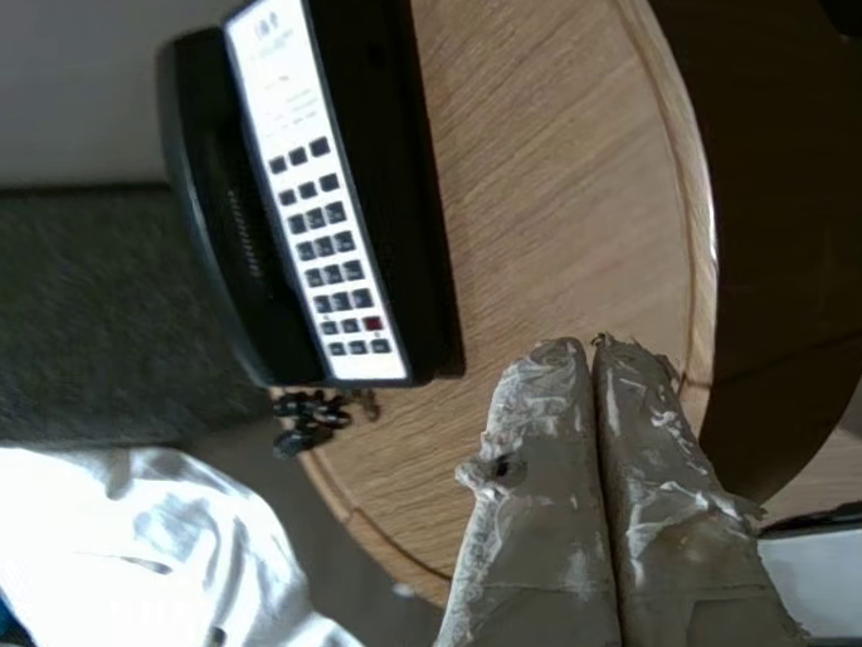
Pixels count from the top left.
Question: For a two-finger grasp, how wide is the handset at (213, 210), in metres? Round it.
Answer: ~0.04 m

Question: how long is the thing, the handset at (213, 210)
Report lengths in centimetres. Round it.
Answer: ~19 cm

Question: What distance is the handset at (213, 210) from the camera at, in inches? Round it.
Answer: ~18 in

